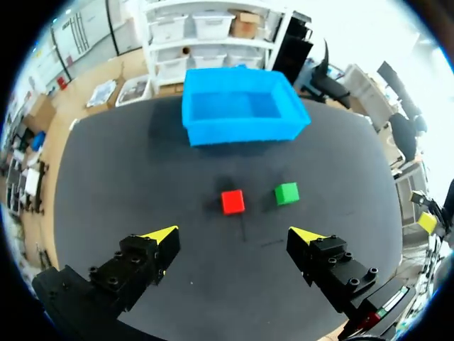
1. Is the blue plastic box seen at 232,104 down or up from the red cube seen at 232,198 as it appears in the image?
Up
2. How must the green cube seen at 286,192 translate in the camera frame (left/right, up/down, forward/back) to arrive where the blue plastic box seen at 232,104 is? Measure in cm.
8.9 cm left, 18.9 cm up and 8.7 cm forward
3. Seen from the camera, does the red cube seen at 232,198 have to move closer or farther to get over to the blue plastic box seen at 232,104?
Farther
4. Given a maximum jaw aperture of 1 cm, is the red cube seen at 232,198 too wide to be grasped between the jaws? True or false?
True
